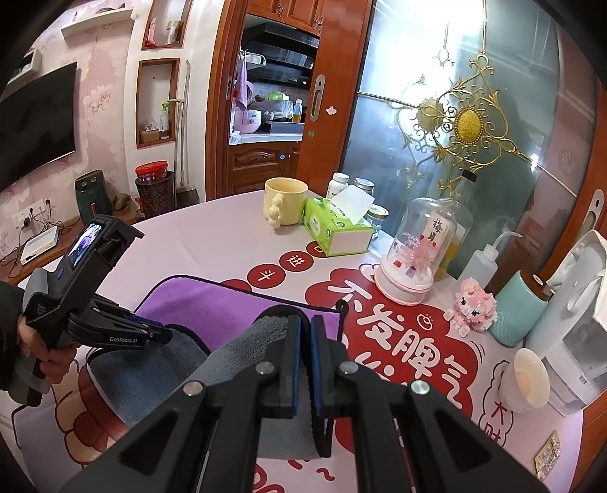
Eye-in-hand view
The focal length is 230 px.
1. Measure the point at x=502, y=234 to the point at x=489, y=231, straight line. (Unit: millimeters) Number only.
71
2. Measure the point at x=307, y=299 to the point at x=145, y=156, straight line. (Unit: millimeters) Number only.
1537
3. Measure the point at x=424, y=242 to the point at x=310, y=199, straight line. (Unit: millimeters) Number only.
251
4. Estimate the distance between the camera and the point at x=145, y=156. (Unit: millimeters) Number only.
1164
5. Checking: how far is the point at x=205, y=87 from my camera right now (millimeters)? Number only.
940
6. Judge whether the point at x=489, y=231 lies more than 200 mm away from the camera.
Yes
